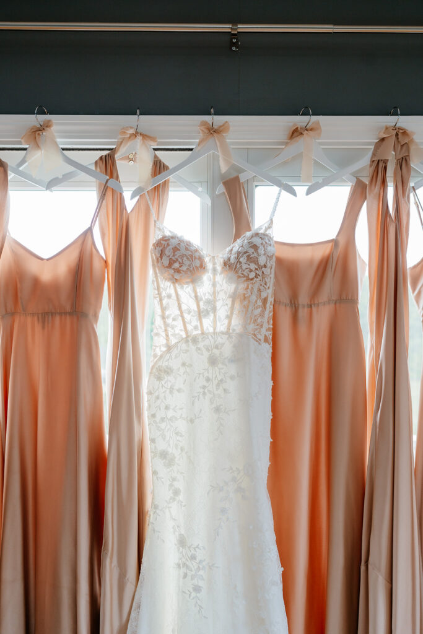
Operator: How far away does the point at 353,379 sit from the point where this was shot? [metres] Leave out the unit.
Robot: 1.8
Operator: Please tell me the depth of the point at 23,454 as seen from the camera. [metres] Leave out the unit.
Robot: 1.8
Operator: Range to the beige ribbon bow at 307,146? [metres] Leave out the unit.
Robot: 1.8
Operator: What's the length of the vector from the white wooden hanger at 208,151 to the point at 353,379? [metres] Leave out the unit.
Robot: 0.7
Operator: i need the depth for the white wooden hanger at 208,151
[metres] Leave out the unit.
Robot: 1.8
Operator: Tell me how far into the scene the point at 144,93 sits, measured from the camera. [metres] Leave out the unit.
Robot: 2.0
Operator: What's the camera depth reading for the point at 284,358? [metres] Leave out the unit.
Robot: 1.8
